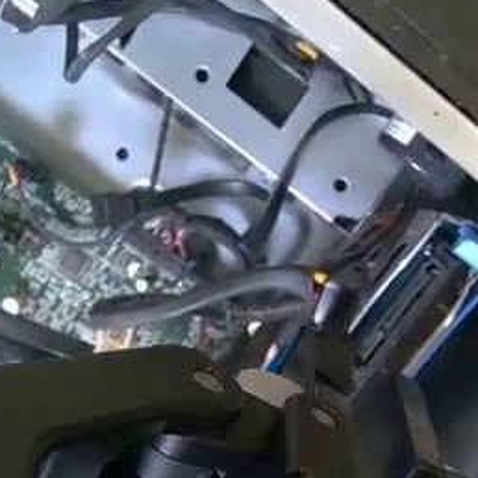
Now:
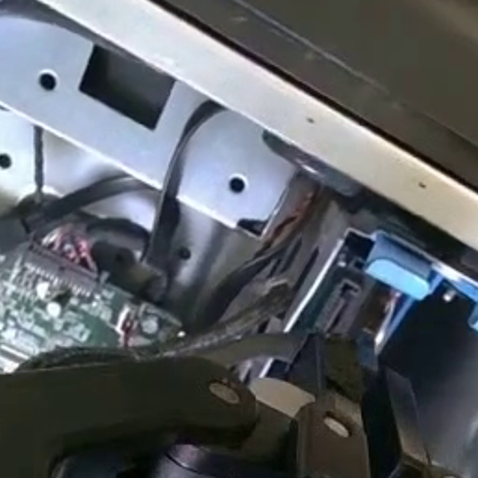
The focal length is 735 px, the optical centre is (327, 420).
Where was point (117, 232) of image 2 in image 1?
[212, 227]
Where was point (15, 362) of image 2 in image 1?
[92, 330]
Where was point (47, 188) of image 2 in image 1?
[158, 180]
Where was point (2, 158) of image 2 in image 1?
[122, 152]
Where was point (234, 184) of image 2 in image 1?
[338, 184]
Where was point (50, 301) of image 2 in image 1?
[139, 279]
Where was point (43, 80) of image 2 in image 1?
[198, 74]
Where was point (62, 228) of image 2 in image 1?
[162, 217]
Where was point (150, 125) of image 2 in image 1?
[278, 125]
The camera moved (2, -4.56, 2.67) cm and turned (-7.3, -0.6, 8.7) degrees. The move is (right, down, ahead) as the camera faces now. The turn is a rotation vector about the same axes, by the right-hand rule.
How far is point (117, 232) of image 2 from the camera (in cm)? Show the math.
Same point in image 1: (212, 227)
Lens distortion: small
With the camera's turn undone = (212, 227) rotated by (7.3, 0.6, -8.7) degrees = (179, 144)
Shift in y = 144 − 232 = -88 px
Pixels from centre = 144 − 420 = -276 px
Depth = (focal length × move down − pixels from centre × move ahead) / shift = (735 × (-4.56) − (-276) × 2.67) / (-88) = (-3351.6 − (-736.92)) / (-88) = -2614.68 / (-88) = 29.7 cm
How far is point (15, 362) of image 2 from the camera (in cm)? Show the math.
Same point in image 1: (92, 330)
Lens distortion: small
With the camera's turn undone = (92, 330) rotated by (7.3, 0.6, -8.7) degrees = (77, 271)
Shift in y = 271 − 362 = -91 px
Pixels from centre = 271 − 420 = -149 px
Depth = (focal length × move down − pixels from centre × move ahead) / shift = (735 × (-4.56) − (-149) × 2.67) / (-91) = (-3351.6 − (-397.83)) / (-91) = -2953.77 / (-91) = 32.5 cm
